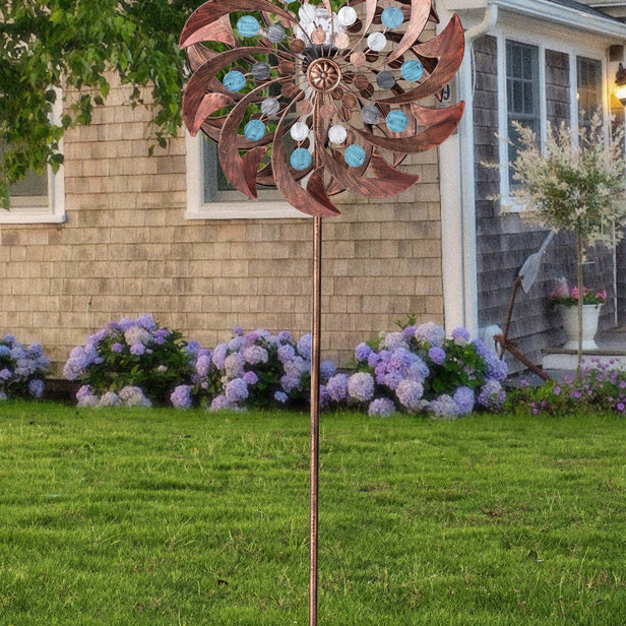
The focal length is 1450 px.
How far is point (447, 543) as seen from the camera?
642 centimetres

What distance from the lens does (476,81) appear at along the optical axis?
36.6 ft

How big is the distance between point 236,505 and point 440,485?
1210mm

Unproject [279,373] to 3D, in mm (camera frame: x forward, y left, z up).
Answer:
(11167, 254, -466)

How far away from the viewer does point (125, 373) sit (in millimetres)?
11674

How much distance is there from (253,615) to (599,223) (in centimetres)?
629

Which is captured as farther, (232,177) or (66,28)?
(66,28)

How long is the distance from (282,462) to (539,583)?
307 cm

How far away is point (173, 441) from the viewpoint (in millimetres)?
9435

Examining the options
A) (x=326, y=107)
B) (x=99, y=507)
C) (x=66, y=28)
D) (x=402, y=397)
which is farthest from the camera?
(x=402, y=397)

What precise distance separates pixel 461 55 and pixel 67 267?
9.30m

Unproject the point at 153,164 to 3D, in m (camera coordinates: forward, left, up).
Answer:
(12.28, 1.33, 1.24)

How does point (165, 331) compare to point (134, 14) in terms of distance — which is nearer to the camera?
point (134, 14)

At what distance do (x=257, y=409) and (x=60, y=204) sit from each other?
2.88 meters

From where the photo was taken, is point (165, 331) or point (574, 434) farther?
point (165, 331)

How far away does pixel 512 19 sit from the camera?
38.2ft

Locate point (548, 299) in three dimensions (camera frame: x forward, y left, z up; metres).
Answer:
(12.39, -2.01, 0.12)

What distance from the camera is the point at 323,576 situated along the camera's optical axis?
19.2 feet

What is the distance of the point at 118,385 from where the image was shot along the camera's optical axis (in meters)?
11.7

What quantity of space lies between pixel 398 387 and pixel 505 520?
3574mm

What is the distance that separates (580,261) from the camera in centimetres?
1075

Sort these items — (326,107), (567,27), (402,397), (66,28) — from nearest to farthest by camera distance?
1. (326,107)
2. (66,28)
3. (402,397)
4. (567,27)

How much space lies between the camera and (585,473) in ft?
26.5
